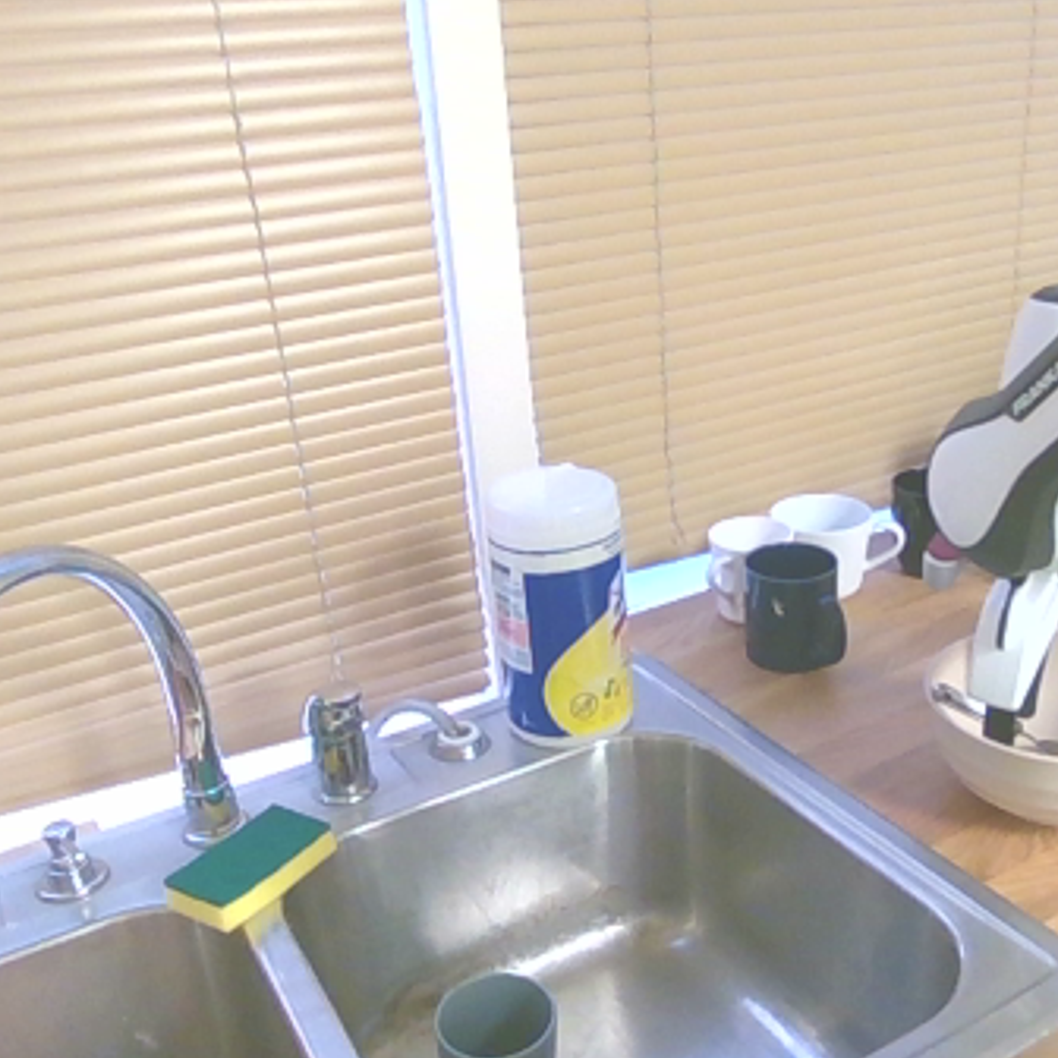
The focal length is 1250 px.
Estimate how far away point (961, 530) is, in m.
0.69
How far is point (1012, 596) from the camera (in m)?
0.77
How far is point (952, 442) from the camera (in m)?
0.69
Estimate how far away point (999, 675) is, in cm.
79.2
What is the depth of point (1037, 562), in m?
0.68
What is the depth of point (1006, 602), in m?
0.77
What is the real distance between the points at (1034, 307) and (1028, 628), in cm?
19.6
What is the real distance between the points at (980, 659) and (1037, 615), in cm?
4.5
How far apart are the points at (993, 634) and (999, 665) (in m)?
0.02
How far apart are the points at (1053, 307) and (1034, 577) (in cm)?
17.5
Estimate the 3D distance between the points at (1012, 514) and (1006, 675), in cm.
17.2
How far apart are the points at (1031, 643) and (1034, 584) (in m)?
0.04
